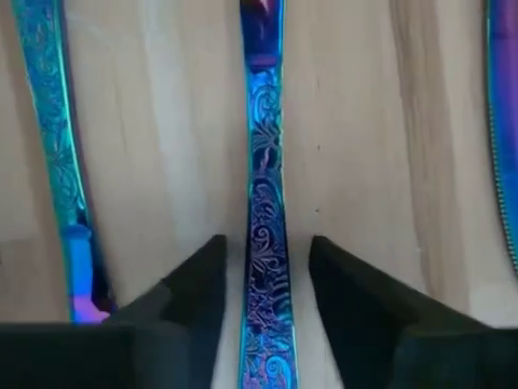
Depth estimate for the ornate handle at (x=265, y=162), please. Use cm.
9.8 centimeters
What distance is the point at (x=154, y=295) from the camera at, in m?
0.067 meters
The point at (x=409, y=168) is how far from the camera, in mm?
102 millimeters
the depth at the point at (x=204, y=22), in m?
0.097 meters
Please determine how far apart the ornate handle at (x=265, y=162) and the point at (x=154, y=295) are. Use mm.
47 millimeters
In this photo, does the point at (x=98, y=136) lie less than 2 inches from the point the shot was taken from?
no
